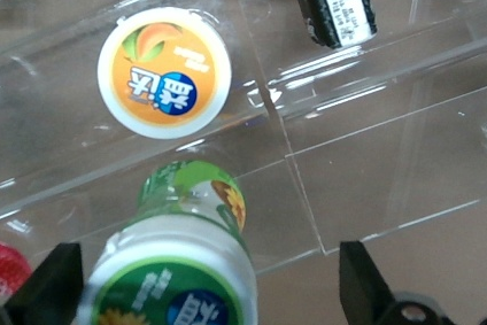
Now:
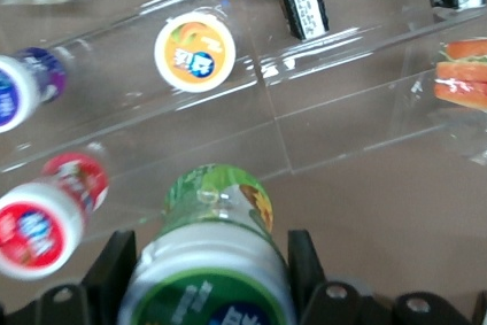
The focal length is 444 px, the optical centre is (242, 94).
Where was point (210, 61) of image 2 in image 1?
[190, 87]
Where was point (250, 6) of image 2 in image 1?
[251, 3]
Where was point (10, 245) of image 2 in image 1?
out of view
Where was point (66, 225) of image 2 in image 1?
out of view
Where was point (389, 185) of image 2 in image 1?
[440, 239]
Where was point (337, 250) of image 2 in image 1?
out of view
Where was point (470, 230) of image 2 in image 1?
out of view
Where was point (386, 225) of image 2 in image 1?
[436, 291]
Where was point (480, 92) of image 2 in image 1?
out of view
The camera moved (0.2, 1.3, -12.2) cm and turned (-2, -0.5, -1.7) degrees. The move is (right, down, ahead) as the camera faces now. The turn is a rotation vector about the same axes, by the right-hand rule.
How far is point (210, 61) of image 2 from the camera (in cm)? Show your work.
In image 1: (190, 87)
Lens distortion: small
With the camera's turn undone = (190, 87) rotated by (2, 0.5, 1.7) degrees = (194, 70)
Disparity in x = 194 − 210 = -16 px
Pixels from centre = 194 − 242 = -48 px
Depth = (focal length × move right − pixels from centre × move ahead) ÷ disparity = (444 × 0.2 − (-48) × (-12.2)) ÷ (-16) = (88.8 − 585.6) ÷ (-16) = -496.8 ÷ (-16) = 31.1 cm
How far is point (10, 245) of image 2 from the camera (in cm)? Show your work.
In image 1: out of view, so can't triangulate
Depth ≈ 26.1 cm
